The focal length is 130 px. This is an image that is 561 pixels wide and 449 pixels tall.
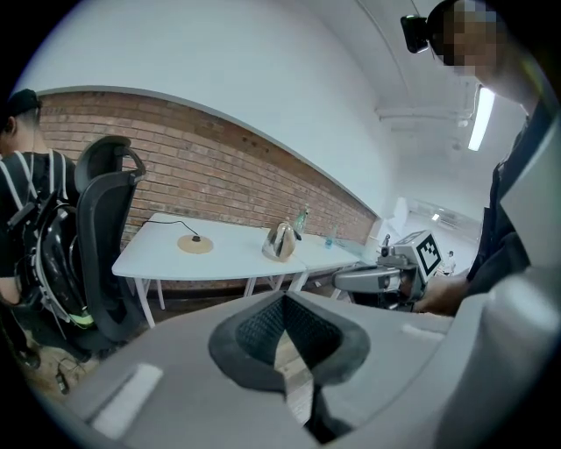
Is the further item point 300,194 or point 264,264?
point 300,194

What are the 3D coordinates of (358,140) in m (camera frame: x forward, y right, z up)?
(1.359, 0.929, 1.035)

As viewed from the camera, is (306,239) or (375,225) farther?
(375,225)

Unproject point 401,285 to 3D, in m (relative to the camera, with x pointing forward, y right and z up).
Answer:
(0.159, 0.186, -0.098)

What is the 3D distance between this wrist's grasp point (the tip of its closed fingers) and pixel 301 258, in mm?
715

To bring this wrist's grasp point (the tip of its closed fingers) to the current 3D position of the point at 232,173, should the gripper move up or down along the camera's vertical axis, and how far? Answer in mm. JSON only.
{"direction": "up", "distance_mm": 418}

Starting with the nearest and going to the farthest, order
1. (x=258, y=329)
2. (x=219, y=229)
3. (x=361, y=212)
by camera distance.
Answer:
(x=258, y=329) < (x=219, y=229) < (x=361, y=212)

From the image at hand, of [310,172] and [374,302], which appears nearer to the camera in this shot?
[374,302]

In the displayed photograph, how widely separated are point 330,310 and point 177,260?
528 millimetres

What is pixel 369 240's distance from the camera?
1341 millimetres

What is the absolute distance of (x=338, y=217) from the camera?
1829mm

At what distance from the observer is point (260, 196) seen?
1062 millimetres

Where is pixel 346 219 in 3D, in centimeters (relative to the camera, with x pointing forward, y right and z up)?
(198.2, 99.1, 6.8)

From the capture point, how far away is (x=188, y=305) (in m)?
0.872

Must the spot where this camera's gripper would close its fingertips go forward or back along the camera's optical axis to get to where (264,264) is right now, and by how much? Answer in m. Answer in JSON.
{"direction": "forward", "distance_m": 0.486}

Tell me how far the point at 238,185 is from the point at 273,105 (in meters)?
0.628

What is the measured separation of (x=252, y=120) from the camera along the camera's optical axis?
27.74 inches

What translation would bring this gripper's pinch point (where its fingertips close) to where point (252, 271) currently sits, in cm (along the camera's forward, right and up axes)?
(40.5, -13.8, -14.1)

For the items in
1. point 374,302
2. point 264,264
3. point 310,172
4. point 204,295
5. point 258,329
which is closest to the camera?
point 258,329

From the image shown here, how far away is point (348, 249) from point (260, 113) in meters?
1.537

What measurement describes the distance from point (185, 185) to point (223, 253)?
21.90 inches

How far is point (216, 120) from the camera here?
2.267 feet

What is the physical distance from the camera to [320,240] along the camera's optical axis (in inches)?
55.49

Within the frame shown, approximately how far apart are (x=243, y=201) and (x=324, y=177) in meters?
0.943

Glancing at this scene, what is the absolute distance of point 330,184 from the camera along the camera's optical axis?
58.77 inches

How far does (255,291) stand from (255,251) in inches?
33.96

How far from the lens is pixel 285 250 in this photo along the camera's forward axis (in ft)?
2.114
